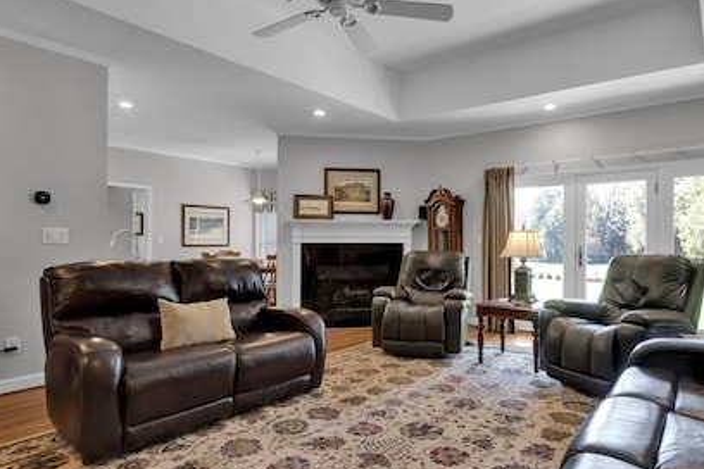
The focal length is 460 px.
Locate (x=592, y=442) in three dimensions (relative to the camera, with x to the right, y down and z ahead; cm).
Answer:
(79, 68, 144)

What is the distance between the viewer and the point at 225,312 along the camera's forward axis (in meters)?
3.31

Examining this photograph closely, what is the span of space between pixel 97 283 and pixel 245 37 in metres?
2.16

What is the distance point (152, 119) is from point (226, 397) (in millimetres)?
4221

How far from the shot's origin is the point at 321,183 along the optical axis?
635 cm

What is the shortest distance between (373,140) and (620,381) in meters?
4.84

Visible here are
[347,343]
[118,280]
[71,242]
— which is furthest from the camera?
[347,343]

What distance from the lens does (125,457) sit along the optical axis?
8.20 ft

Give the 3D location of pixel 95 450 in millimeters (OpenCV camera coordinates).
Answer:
(-1237, 1063, 2413)

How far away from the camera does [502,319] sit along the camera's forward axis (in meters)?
4.11

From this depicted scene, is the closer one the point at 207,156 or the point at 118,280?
the point at 118,280

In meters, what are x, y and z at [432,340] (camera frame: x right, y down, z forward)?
(0.75, 0.97, 4.18)

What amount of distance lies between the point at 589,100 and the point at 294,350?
12.1 ft

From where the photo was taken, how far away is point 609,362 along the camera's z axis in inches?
115

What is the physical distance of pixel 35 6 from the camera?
306cm

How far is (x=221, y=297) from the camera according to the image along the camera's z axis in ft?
11.5

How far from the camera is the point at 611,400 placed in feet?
5.93

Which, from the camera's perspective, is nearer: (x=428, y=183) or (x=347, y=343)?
(x=347, y=343)

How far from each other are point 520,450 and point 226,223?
770cm

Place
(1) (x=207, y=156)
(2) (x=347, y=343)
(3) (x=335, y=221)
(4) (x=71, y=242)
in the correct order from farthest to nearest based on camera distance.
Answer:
(1) (x=207, y=156) → (3) (x=335, y=221) → (2) (x=347, y=343) → (4) (x=71, y=242)

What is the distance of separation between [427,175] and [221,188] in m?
4.50

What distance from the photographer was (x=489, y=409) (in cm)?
295

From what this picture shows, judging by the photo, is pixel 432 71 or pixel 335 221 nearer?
pixel 432 71
